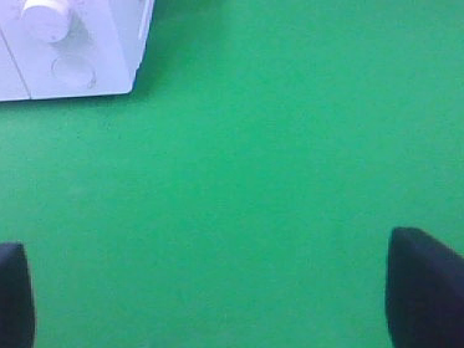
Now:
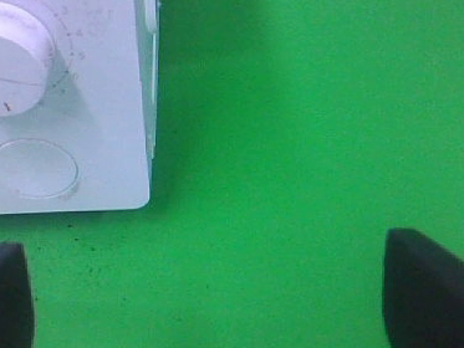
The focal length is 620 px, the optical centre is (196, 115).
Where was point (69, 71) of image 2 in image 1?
[81, 21]
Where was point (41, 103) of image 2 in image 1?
[71, 37]
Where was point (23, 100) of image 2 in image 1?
[59, 34]
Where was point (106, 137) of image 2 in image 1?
[104, 53]
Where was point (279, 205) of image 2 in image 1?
[209, 91]
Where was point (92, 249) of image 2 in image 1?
[107, 114]
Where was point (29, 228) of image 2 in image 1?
[75, 105]
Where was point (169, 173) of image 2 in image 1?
[151, 77]
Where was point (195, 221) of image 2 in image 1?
[162, 100]
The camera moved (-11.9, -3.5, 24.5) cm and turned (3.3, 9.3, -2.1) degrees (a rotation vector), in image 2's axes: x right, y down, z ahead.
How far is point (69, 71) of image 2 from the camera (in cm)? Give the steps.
In image 1: (81, 21)
Lens distortion: small
Corrected for the turn = (81, 21) rotated by (-3.3, -9.3, 2.1) degrees = (-23, 48)
Shift in x = -23 - 69 = -92 px
Pixels from centre = -23 - 196 = -219 px
Depth = (focal length · move right - pixels from centre · move ahead) / shift = (620 · (-11.9) - (-219) · 24.5) / (-92) = (-7378 - (-5365.5)) / (-92) = -2012.5 / (-92) = 21.9 cm
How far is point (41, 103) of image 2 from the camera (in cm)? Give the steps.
In image 1: (71, 37)
Lens distortion: small
Corrected for the turn = (71, 37) rotated by (-3.3, -9.3, 2.1) degrees = (-35, 64)
Shift in x = -35 - 41 = -76 px
Pixels from centre = -35 - 196 = -231 px
Depth = (focal length · move right - pixels from centre · move ahead) / shift = (620 · (-11.9) - (-231) · 24.5) / (-76) = (-7378 - (-5659.5)) / (-76) = -1718.5 / (-76) = 22.6 cm
